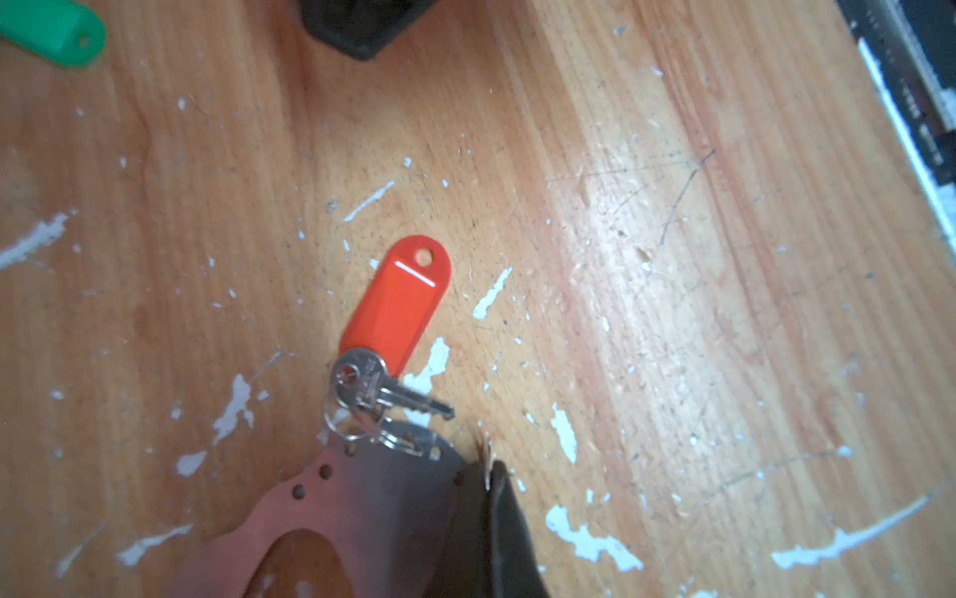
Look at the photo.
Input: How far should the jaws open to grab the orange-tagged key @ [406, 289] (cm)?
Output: Approx. 2.2 centimeters
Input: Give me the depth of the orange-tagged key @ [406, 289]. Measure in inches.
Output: Approx. 4.3 inches
